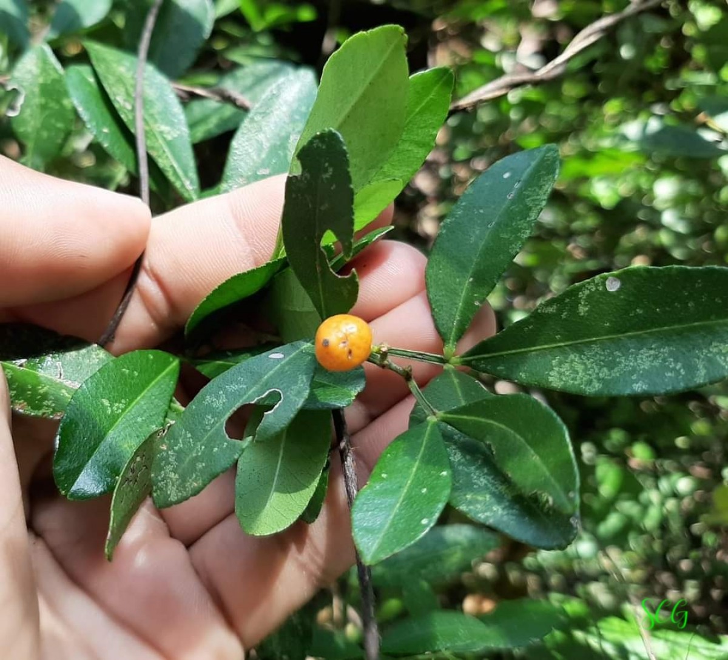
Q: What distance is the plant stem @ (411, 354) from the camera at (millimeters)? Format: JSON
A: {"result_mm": 190}
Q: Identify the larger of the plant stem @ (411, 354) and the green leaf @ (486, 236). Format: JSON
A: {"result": "green leaf"}
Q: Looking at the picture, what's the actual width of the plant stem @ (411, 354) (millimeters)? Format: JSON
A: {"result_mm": 2}
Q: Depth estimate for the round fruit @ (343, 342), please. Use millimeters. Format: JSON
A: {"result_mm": 168}
